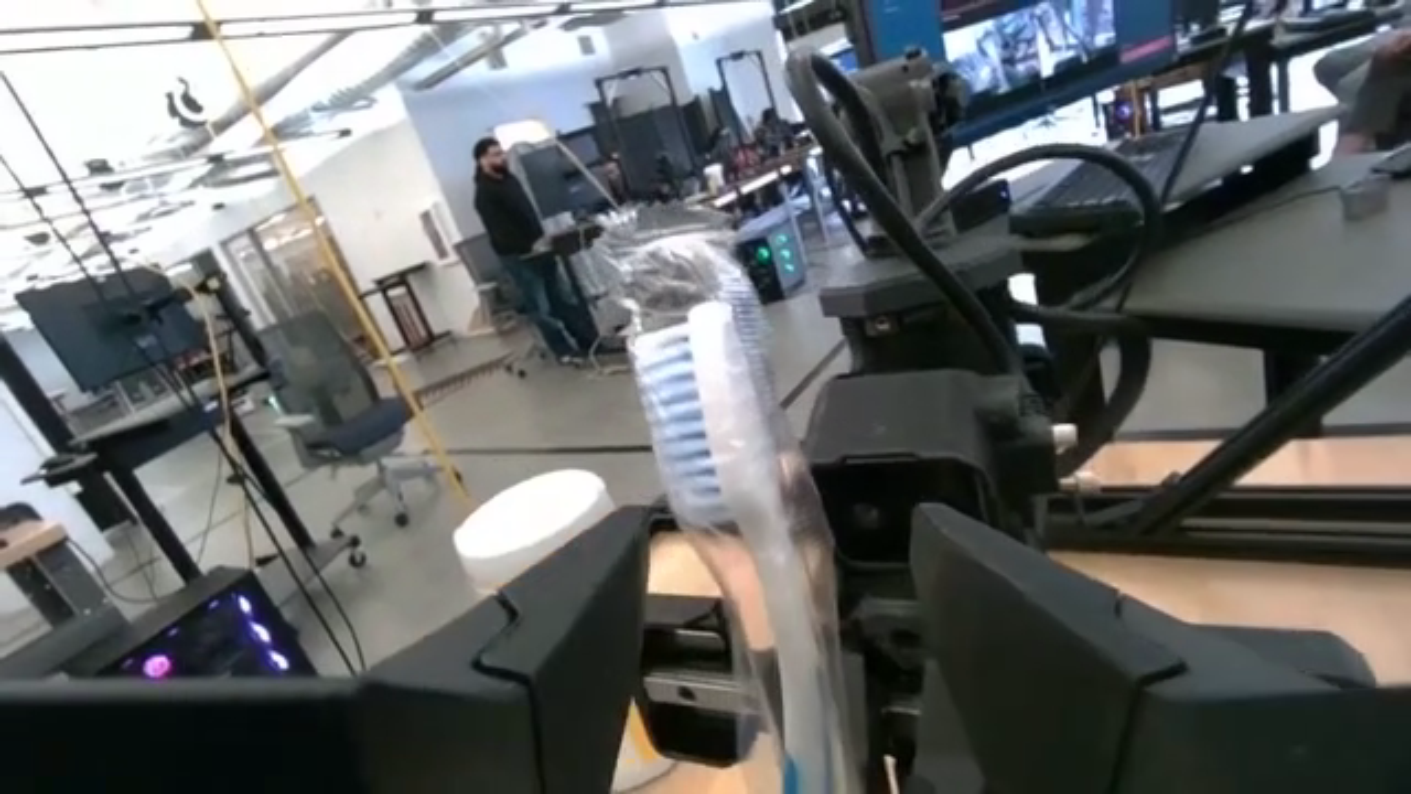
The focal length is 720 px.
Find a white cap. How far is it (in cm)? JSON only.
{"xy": [545, 508], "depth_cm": 47.7}
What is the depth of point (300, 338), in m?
3.289
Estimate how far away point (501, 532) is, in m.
0.462
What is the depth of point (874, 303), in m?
0.229
